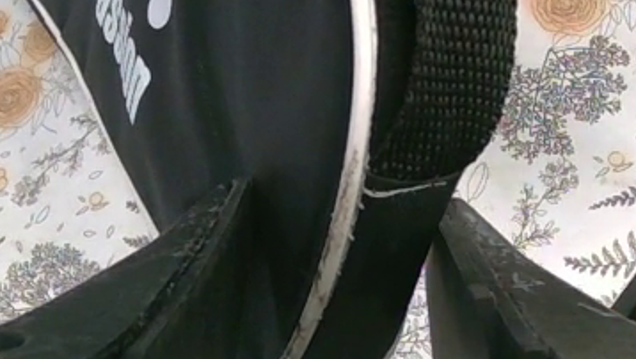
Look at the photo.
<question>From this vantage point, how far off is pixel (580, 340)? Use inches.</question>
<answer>3.1 inches</answer>
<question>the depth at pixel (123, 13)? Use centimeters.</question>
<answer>20.1 centimeters</answer>
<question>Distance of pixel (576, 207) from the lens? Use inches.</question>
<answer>14.3 inches</answer>
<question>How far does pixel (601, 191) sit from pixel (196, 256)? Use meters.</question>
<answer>0.296 meters</answer>
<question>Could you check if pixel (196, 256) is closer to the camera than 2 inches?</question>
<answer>no</answer>
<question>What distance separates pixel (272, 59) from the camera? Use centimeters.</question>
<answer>13.2 centimeters</answer>
